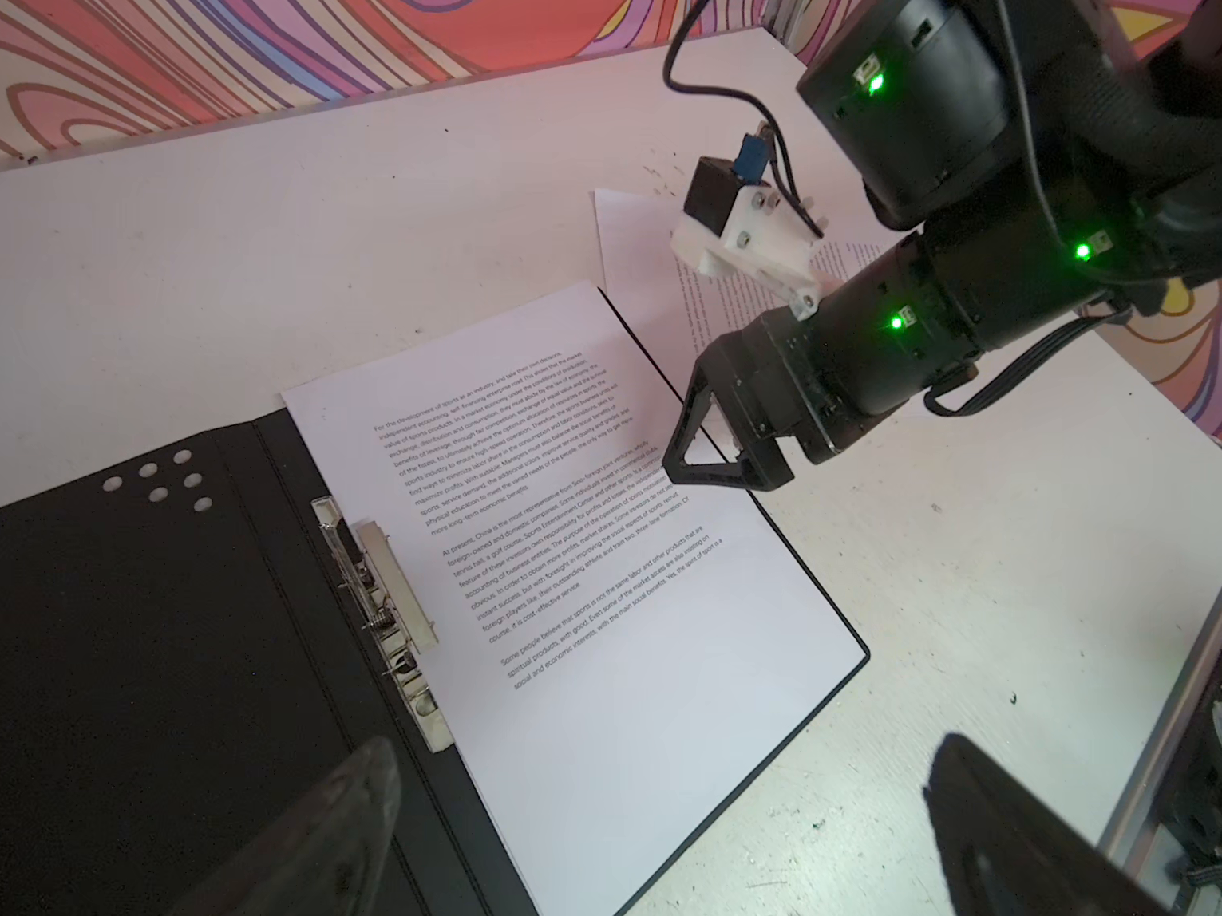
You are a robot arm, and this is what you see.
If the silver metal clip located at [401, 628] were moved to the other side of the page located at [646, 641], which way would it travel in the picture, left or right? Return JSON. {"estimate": "right"}
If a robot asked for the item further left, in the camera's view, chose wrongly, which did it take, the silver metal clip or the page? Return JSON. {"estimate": "the page"}
